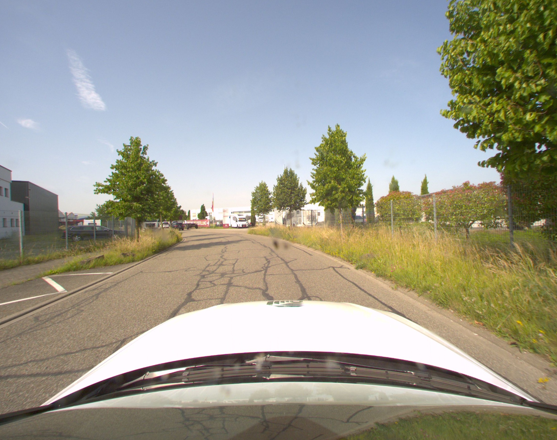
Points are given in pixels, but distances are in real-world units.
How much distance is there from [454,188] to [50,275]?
14.0 meters

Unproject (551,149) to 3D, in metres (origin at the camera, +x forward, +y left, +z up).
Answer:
(2.46, -3.11, 0.80)

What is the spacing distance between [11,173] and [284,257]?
43.1 m

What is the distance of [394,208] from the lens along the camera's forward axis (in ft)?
35.8

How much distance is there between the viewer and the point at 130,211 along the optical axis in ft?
35.2

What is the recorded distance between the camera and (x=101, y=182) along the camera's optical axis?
35.5ft

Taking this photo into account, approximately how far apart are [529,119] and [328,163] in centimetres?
786

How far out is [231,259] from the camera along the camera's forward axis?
8.18m

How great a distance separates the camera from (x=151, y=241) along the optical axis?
11312 mm

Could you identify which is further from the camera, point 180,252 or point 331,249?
point 180,252

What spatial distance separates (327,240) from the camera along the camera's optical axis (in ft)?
32.1

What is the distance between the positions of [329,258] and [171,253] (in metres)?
7.79

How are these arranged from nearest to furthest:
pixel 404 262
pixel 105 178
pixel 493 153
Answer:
pixel 493 153 < pixel 404 262 < pixel 105 178

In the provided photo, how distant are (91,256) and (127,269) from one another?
2369 millimetres

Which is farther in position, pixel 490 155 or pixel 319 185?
pixel 319 185

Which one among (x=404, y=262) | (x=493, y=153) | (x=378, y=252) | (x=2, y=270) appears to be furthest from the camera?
(x=2, y=270)

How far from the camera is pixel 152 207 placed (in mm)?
10823

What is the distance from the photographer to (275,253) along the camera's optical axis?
923cm

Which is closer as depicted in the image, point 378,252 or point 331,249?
point 378,252

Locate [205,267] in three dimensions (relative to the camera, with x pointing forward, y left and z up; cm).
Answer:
(709, 231, -148)

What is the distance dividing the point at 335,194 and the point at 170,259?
294 inches

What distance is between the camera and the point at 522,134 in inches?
99.1

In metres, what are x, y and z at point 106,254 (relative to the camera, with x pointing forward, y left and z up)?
(8.84, 6.78, -1.32)
